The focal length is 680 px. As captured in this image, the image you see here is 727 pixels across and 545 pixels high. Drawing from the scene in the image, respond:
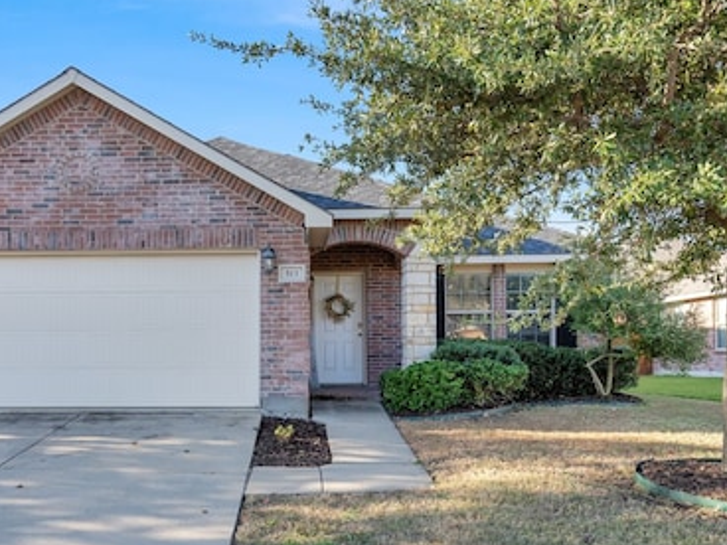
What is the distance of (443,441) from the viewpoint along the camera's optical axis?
25.6 ft

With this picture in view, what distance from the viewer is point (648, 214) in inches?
213

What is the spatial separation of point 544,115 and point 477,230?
40.9 inches

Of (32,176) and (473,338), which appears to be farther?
(473,338)

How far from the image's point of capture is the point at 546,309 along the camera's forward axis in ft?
20.6

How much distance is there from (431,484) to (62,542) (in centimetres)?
299

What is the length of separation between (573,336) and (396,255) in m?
4.47

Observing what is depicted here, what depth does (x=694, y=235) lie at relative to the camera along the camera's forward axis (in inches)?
235

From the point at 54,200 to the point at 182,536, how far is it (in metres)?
6.34

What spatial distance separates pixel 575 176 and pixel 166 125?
5.71 m

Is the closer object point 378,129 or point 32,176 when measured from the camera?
point 378,129

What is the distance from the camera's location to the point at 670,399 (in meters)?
13.6

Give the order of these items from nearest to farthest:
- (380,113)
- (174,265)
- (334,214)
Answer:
(380,113) < (174,265) < (334,214)

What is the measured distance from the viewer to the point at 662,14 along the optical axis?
161 inches

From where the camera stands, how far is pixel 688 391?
640 inches

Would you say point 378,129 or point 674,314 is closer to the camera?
point 378,129

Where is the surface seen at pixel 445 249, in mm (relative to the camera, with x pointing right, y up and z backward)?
(635, 171, -5626)

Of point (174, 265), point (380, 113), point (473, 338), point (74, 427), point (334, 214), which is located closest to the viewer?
point (380, 113)

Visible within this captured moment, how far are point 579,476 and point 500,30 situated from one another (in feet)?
12.6

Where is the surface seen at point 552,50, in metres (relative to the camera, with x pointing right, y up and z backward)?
(1.06, 1.26, -4.20)

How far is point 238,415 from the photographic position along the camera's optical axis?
8821 mm

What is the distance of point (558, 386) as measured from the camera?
12.4 metres

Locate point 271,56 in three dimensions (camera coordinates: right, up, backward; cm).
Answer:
(-77, 175, -559)
